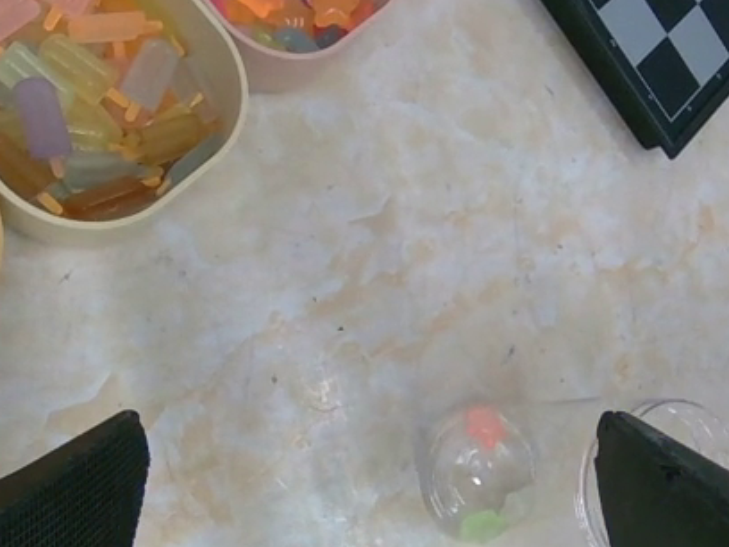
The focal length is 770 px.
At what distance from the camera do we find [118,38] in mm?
295

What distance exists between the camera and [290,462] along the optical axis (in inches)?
12.54

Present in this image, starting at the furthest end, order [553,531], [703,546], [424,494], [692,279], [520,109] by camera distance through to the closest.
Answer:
[692,279], [520,109], [553,531], [424,494], [703,546]

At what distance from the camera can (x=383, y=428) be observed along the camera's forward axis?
1.116 ft

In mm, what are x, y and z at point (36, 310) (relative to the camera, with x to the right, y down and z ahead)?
(-122, 14, 288)

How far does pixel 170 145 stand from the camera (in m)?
0.291

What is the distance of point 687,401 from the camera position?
425mm

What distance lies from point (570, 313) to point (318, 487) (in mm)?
162

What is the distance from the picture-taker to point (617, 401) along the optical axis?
0.400 m

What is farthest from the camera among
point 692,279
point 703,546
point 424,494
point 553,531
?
point 692,279

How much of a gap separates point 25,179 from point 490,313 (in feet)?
0.703

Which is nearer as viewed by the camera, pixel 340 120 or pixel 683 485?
pixel 683 485

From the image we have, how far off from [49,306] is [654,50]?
33.7cm

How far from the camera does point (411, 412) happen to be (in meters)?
0.347

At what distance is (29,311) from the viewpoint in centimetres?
28.7

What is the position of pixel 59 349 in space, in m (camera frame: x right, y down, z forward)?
(-0.114, 0.029, 0.289)

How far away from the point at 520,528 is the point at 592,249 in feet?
0.495

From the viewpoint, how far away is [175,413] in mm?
303

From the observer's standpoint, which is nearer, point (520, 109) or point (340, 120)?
point (340, 120)

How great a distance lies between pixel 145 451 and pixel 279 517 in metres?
0.178

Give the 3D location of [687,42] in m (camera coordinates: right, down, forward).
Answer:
(0.182, -0.129, 0.442)

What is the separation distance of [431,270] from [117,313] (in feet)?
0.474
